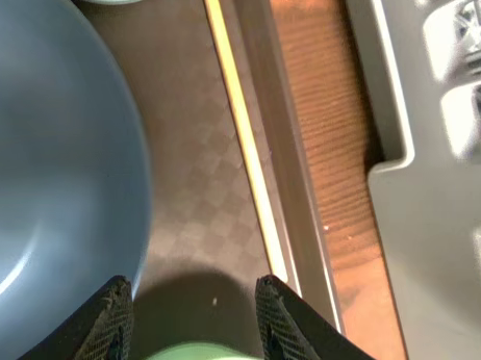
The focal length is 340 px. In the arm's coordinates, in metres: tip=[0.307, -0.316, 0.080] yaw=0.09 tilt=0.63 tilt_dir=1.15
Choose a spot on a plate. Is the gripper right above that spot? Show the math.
Plate: pixel (3, 177)
Spot straight below the gripper: (147, 259)
Offset right in the image ≈ -0.063 m
Offset up in the image ≈ 0.036 m
Image right, in the arm's axes = (cos(yaw), sin(yaw)) = (cos(0.09), sin(0.09)) = (0.996, 0.090)
Image up, in the arm's axes = (-sin(yaw), cos(yaw)) = (-0.090, 0.996)
Move = offset right × image right + offset up × image up = -0.063 × (0.996, 0.090) + 0.036 × (-0.090, 0.996) = (-0.066, 0.030) m
Target = tip + move = (0.307, -0.316) + (-0.066, 0.030) = (0.241, -0.286) m
Length of the move = √((-0.066)² + 0.030²) = 0.072 m
Lined up (within 0.02 m)? 0.072 ≥ 0.02, so no
